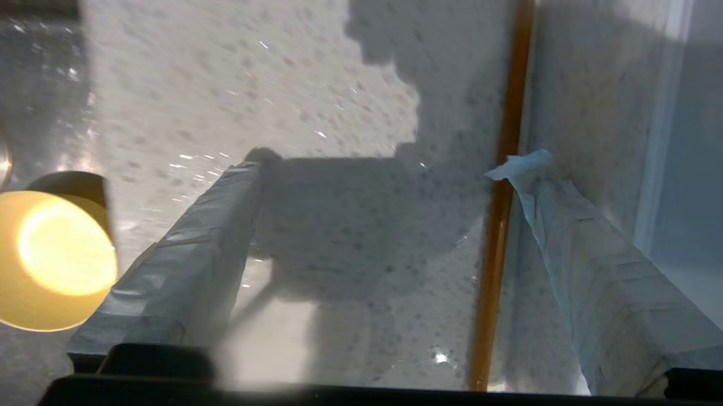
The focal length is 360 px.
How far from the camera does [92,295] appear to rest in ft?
1.11

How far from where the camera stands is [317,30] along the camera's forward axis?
0.438 feet

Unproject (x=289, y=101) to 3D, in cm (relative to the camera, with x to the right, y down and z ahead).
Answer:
(-2.7, -3.8, 13.6)

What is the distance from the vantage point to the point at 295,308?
0.482 feet

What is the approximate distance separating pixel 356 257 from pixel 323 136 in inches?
1.94

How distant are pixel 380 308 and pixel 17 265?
370mm

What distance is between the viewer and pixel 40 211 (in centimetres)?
32.4

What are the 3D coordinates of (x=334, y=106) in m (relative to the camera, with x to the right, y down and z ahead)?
(-0.011, -0.037, 0.138)

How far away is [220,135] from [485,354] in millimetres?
140

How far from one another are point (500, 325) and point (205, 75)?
154 millimetres

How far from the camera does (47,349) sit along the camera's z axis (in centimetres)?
34.8

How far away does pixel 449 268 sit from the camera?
0.15m

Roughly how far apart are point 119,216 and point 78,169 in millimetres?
262

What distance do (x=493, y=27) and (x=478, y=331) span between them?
0.12m

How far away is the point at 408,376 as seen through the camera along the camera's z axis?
15.4 cm

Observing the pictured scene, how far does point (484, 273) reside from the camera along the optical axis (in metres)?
0.15

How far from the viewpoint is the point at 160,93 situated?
0.435ft

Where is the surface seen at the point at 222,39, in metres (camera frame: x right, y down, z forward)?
(-0.051, -0.060, 0.132)
